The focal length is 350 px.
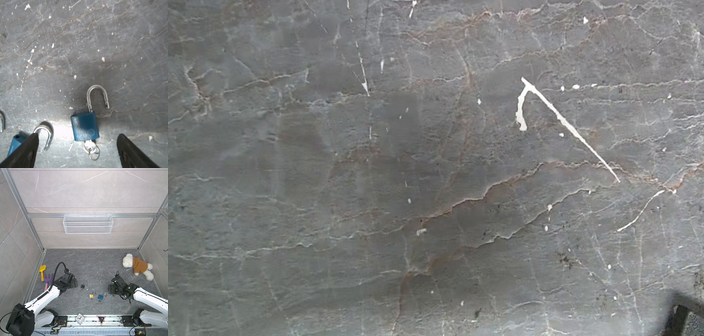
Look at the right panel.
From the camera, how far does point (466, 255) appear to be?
16.6cm

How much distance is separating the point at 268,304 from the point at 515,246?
11.1 cm

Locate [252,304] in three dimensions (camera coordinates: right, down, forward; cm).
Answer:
(-7.6, 5.6, 17.2)

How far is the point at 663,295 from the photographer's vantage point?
0.153 metres

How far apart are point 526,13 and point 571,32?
0.025 metres

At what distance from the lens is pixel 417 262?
0.168m

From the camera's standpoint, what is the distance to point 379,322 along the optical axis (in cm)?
16.6

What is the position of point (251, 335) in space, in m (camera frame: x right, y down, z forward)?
(-0.076, 0.068, 0.170)

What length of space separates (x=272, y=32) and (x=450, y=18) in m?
0.082

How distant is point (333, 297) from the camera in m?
0.169

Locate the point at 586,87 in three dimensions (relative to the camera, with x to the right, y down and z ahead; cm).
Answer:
(7.8, -3.9, 17.4)

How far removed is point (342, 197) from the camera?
0.578 ft

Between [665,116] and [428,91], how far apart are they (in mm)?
124

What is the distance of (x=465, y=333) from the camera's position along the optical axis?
6.33 inches

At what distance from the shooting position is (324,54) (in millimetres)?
188

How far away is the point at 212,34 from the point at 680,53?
23.0cm

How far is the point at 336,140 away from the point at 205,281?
0.077m

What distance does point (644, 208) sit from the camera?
0.529 ft

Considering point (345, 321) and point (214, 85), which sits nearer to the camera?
point (345, 321)
